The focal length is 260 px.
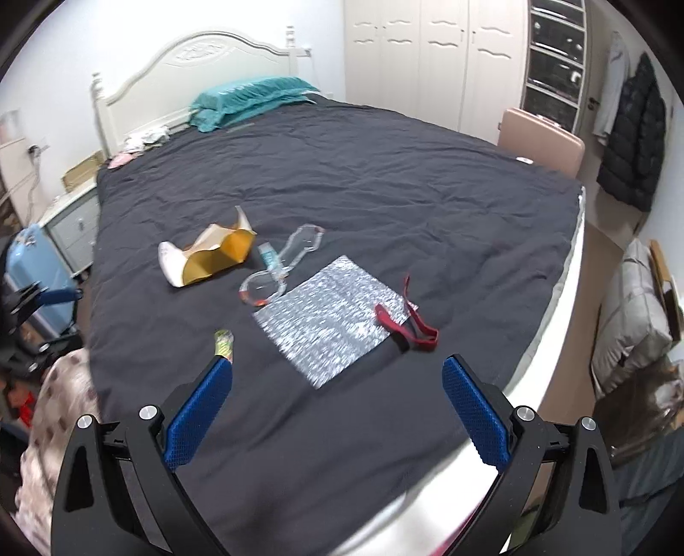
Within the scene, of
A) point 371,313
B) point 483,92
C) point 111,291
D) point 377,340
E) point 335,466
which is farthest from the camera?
point 483,92

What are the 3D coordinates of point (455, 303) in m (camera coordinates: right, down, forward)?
(0.146, 0.020, 0.301)

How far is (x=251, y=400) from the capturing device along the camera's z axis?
9.11 inches

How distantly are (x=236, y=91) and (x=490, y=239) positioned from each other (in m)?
1.494

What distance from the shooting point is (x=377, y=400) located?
0.216m

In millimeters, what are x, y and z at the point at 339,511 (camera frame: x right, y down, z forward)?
(2, 171, 146)

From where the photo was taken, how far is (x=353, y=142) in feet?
2.544

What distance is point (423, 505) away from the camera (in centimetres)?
16.2

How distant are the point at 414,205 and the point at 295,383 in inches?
15.28

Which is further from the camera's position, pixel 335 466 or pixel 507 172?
pixel 507 172

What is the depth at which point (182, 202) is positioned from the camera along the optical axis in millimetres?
530

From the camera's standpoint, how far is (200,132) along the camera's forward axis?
1125 millimetres

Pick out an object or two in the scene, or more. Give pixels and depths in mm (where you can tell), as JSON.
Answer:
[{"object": "blue case", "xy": [39, 278]}, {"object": "dark coat", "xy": [637, 128]}, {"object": "silver bubble sheet", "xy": [334, 319], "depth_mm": 293}, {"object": "teal pillow", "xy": [252, 96], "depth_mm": 1190}, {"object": "red strap", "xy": [425, 343], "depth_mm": 249}, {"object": "pink chair", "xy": [541, 141], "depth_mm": 766}]

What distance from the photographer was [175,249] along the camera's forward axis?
0.375m

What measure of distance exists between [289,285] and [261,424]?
17.8cm

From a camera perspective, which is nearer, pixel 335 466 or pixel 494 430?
pixel 494 430

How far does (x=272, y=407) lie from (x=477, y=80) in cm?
197.3

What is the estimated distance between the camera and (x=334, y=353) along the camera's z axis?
10.32 inches
